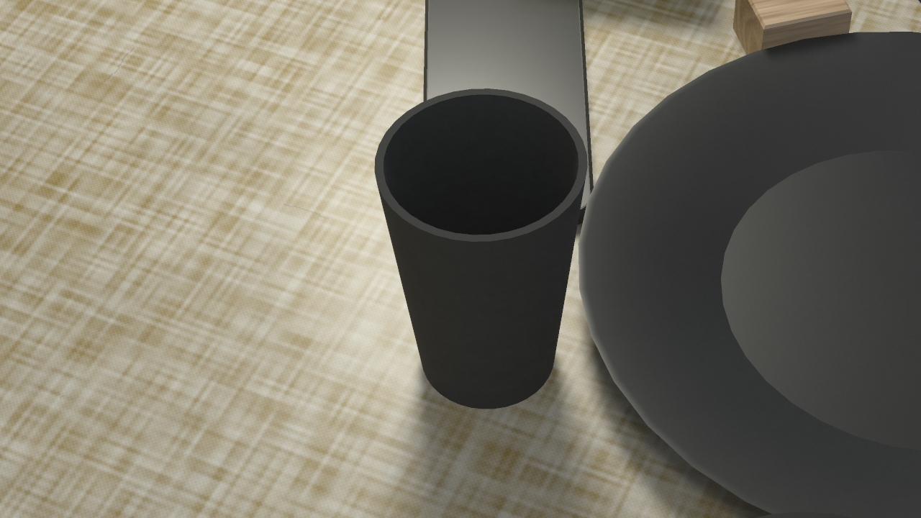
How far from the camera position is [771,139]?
78.7cm

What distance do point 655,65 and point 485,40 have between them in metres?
0.07

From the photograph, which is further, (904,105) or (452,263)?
(904,105)

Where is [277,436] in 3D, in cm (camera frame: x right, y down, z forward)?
(-6.7, 6.5, 70.8)

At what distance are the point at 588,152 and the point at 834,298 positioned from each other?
11.9 cm

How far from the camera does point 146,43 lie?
2.796ft

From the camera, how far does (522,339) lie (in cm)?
68.0

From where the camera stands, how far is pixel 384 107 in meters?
0.82

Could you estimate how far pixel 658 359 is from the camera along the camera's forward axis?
2.321 ft

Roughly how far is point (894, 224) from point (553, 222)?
0.19 m

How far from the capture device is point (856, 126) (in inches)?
31.20

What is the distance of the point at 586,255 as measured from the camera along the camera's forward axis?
0.74m

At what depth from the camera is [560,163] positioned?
0.67 meters

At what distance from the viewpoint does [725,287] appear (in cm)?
74.3

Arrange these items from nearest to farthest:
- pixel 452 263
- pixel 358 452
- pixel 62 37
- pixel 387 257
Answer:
pixel 452 263, pixel 358 452, pixel 387 257, pixel 62 37

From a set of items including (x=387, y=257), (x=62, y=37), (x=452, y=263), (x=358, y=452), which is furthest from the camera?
(x=62, y=37)

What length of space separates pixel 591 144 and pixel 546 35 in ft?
0.20

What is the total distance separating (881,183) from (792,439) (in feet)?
0.46

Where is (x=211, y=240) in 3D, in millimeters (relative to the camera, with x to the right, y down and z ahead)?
(-100, -7, 773)

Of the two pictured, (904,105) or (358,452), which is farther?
(904,105)

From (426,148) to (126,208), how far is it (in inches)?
6.47

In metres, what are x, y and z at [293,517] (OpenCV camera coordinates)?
(-0.059, 0.092, 0.684)
